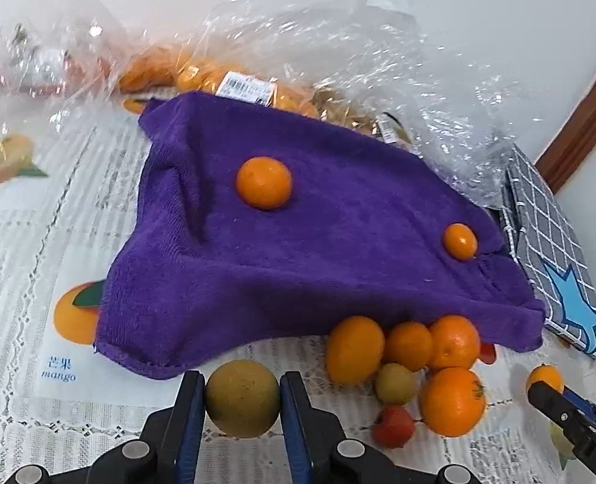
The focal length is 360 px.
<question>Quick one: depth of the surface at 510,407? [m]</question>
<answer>Close to 0.232 m.</answer>
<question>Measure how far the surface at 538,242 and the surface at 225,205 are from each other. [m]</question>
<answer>0.440 m</answer>
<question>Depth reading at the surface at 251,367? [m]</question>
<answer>The depth is 0.111 m.</answer>
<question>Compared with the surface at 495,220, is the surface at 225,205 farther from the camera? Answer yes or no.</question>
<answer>No</answer>
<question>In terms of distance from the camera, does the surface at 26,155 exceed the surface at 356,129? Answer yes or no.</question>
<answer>No</answer>
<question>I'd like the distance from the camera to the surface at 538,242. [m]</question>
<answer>I'd estimate 0.429 m.</answer>
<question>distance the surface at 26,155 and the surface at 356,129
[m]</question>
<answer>roughly 0.336 m</answer>
